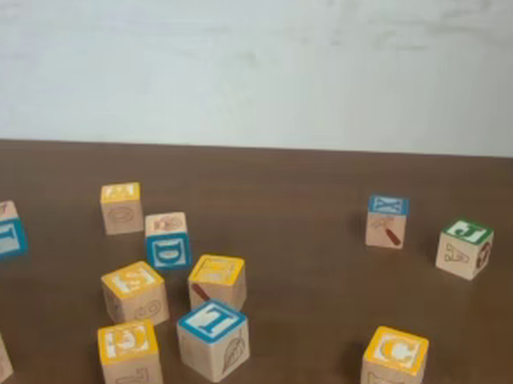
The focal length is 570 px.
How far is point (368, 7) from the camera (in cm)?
55.3
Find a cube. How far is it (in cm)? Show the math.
Location: (394, 358)
Edge pixels: (363, 359), (423, 378)
Span in pixels = √((423 − 363)² + (378 − 359)²) = 63 px
Real span ≈ 3.3 cm
Distance from the camera = focal length × real span ÷ span in pixels = 570 × 3.3 ÷ 63 = 29.9 cm
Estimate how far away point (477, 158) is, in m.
0.619
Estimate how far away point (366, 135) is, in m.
0.619
